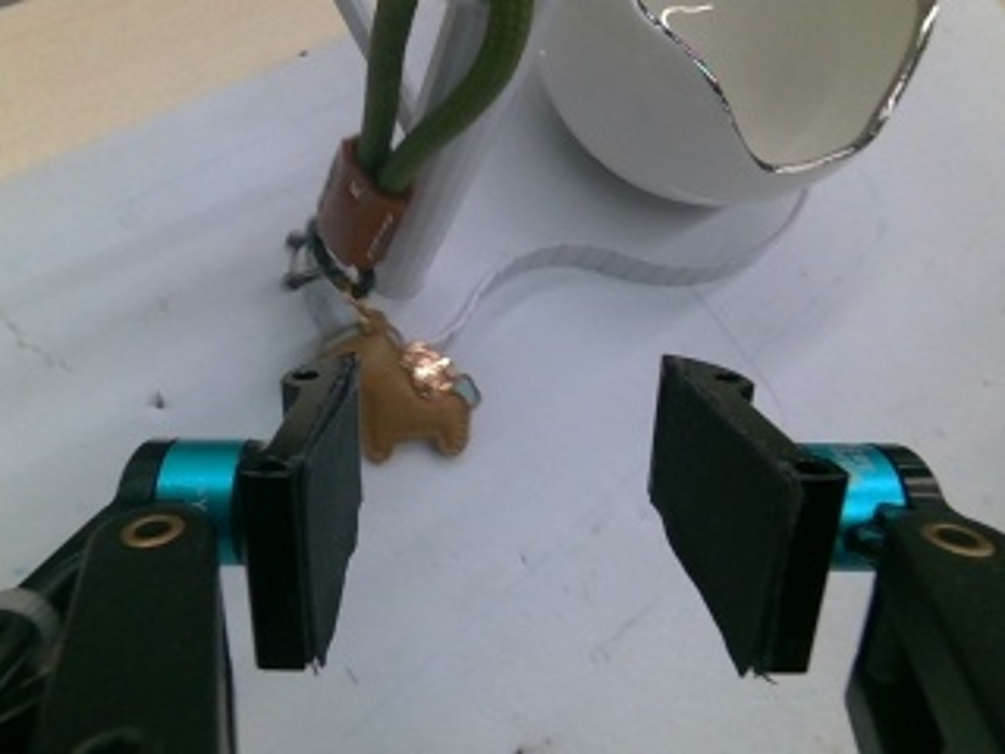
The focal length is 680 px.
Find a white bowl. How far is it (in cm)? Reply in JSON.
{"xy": [670, 111], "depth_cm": 20.6}
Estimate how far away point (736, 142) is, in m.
0.205
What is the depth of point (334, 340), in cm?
22.8
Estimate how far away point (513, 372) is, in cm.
24.8
